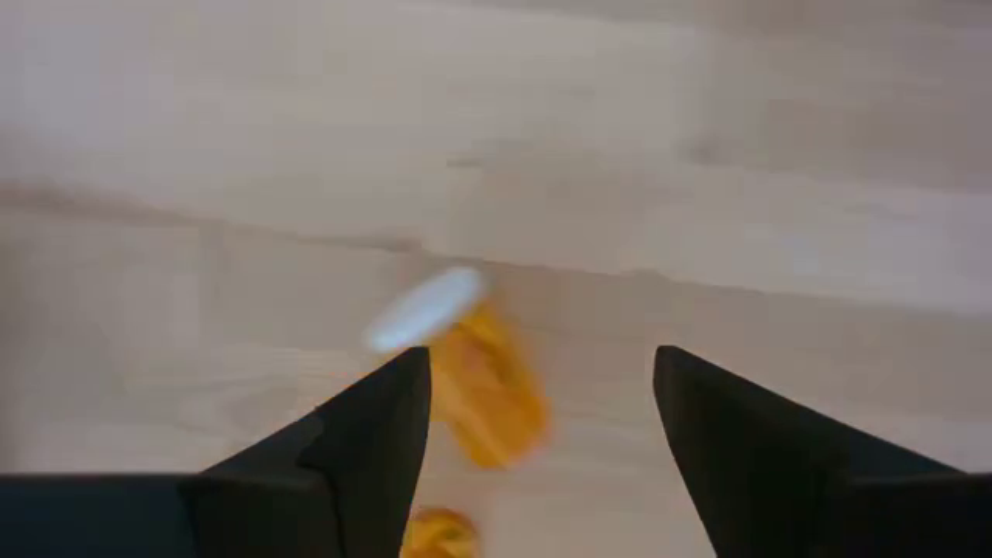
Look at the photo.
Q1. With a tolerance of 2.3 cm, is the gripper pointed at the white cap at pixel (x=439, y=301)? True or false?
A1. false

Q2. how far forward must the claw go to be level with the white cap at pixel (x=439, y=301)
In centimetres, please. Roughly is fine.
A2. 8 cm

